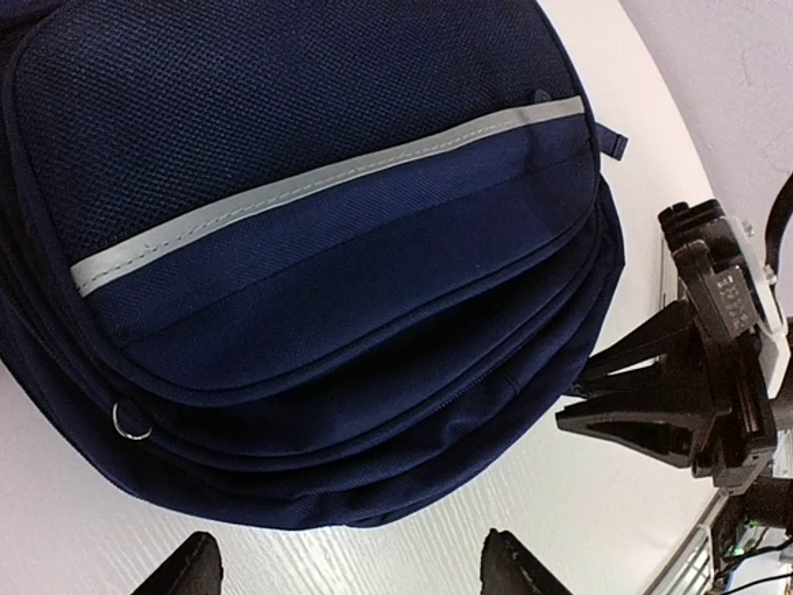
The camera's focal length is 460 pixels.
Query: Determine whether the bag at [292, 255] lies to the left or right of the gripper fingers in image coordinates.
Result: left
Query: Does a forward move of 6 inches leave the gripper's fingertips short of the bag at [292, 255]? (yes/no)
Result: no
